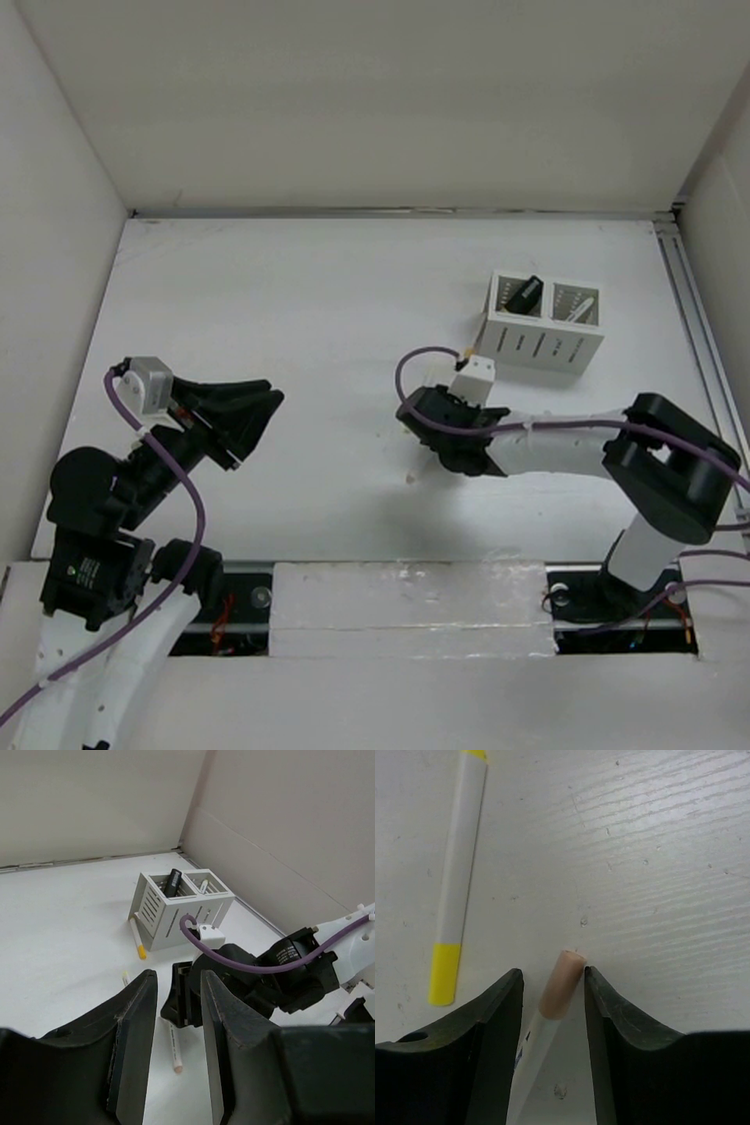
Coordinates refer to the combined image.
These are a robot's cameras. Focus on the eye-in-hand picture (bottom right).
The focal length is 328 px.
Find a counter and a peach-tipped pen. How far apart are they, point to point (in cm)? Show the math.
Counter: pixel (695, 856), depth ≈ 14.0 cm
Peach-tipped pen: pixel (561, 984), depth ≈ 15.1 cm
Offset in the image plane ≈ 8.1 cm
Depth offset = 15.1 - 14.0 = 1.1 cm
Distance = √(offset in the image plane² + depth offset²) = √(8.1² + 1.1²) = 8.2 cm
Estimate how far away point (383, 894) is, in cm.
16.2
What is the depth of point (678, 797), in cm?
13.9
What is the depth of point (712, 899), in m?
0.140
